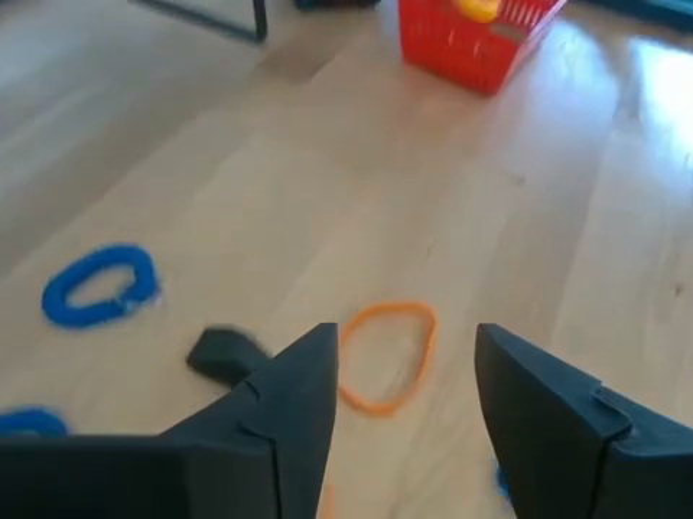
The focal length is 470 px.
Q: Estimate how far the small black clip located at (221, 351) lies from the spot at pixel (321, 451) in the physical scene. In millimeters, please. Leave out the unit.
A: 149
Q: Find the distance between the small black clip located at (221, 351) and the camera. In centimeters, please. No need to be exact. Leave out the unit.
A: 22
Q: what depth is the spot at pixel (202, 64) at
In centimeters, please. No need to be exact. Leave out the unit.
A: 39
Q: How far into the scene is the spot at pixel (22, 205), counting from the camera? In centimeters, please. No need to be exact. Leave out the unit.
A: 29
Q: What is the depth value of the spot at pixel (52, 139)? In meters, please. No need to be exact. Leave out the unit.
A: 0.33
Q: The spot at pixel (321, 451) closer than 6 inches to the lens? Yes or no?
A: yes
